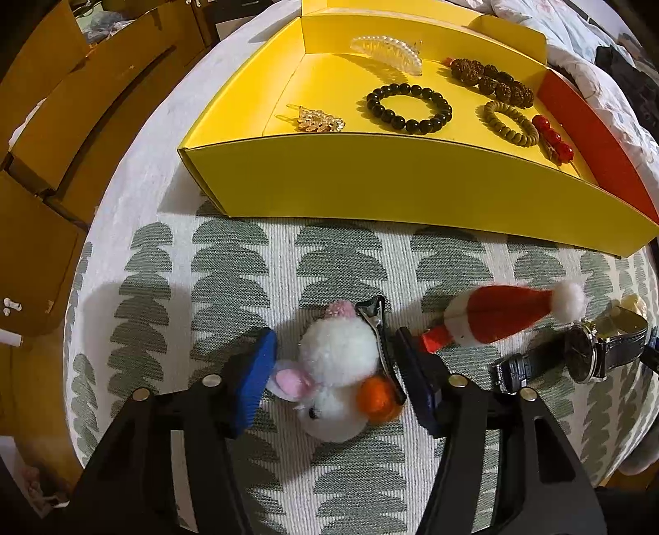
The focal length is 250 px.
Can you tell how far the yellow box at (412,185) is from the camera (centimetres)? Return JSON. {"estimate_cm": 10.0}
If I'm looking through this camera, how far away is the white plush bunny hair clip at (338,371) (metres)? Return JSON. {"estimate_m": 0.091}
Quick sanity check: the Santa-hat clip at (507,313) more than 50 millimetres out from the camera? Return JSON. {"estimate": true}
